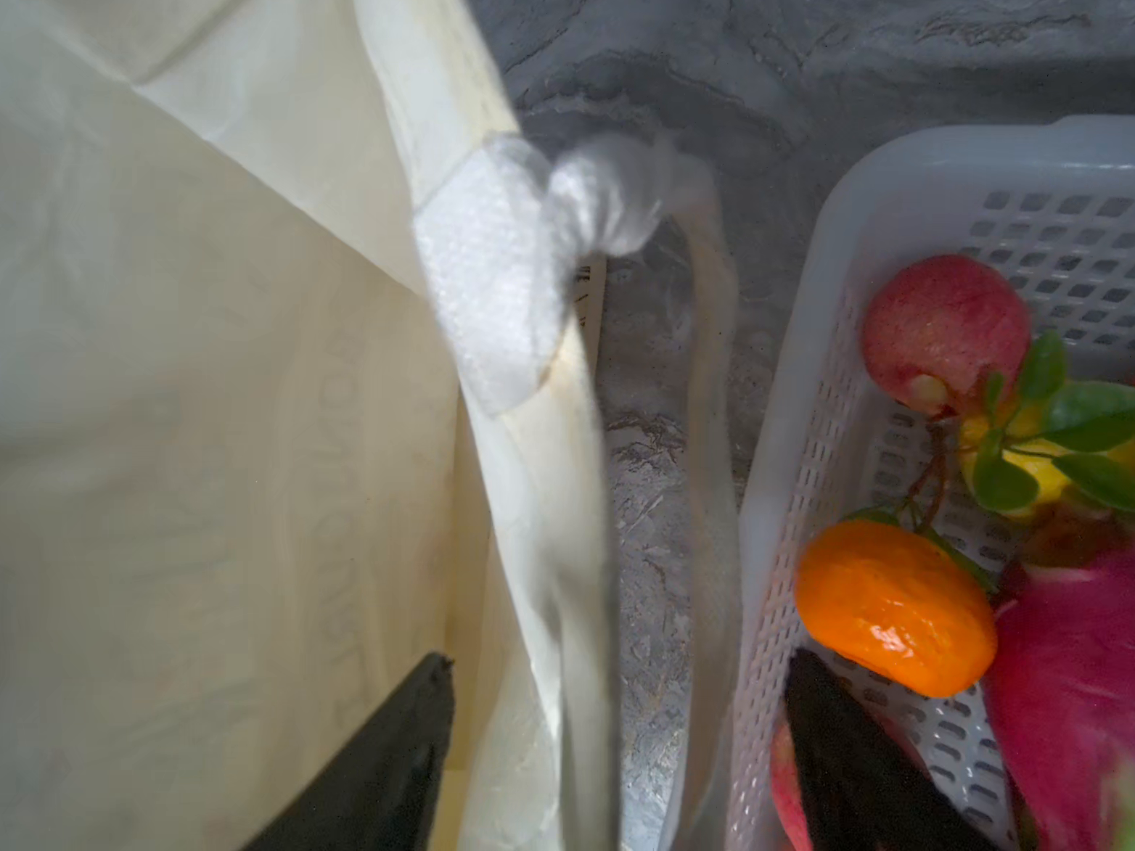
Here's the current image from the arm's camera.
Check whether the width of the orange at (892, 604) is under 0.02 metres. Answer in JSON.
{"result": false}
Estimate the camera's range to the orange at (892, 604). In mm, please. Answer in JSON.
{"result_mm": 157}
